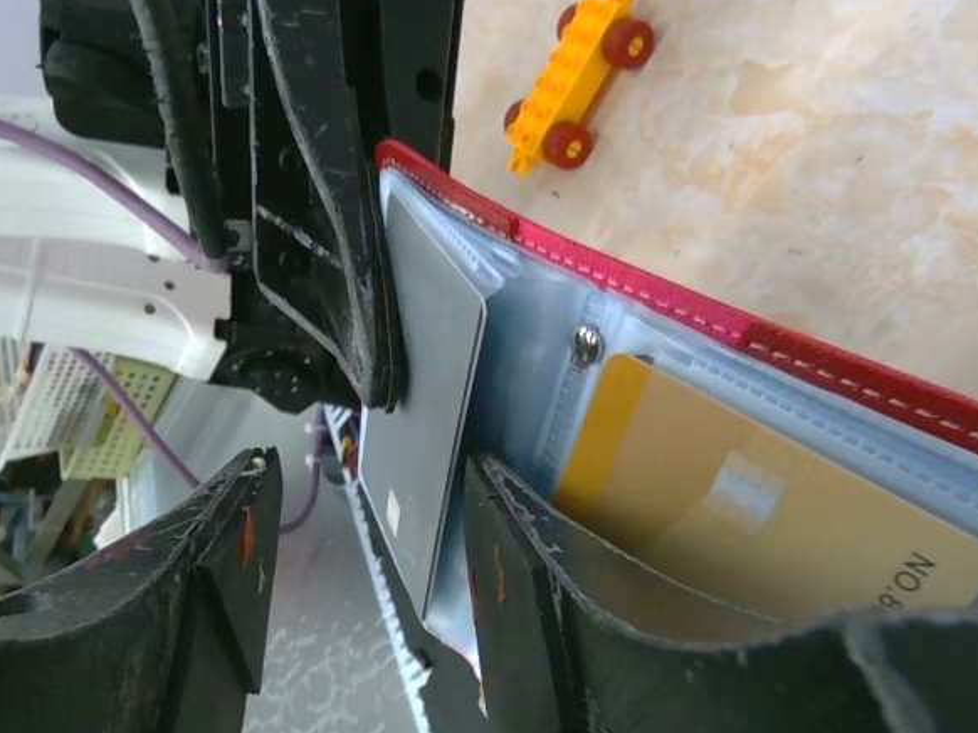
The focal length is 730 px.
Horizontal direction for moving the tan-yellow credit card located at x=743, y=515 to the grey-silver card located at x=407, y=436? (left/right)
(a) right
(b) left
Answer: (b) left
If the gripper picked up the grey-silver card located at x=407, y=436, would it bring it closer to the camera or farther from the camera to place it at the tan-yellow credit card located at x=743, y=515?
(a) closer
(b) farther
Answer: (a) closer
